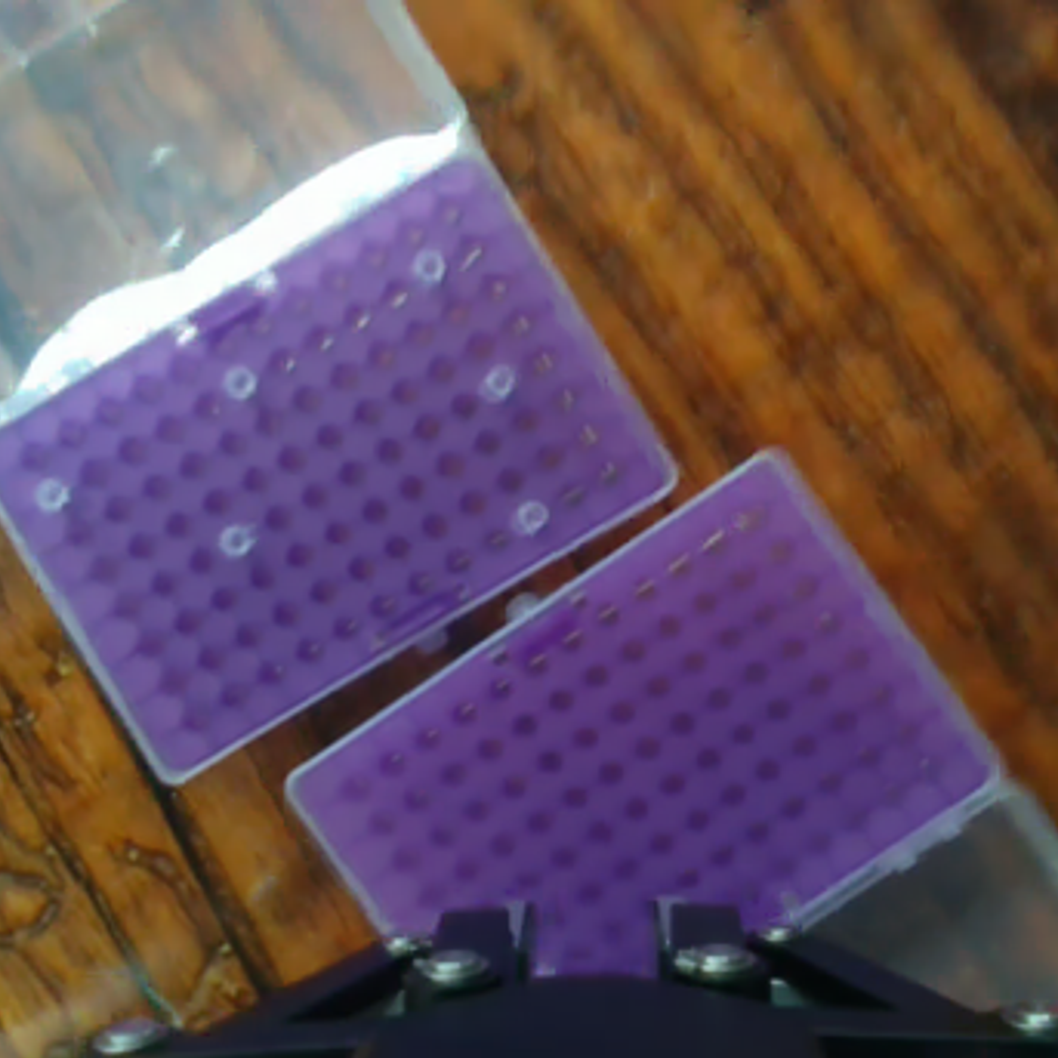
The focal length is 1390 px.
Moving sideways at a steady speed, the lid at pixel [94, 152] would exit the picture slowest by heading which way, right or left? Right
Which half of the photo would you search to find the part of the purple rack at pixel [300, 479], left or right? Left
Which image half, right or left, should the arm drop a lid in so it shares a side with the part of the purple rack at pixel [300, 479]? Left
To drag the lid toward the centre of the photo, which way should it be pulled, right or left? Right
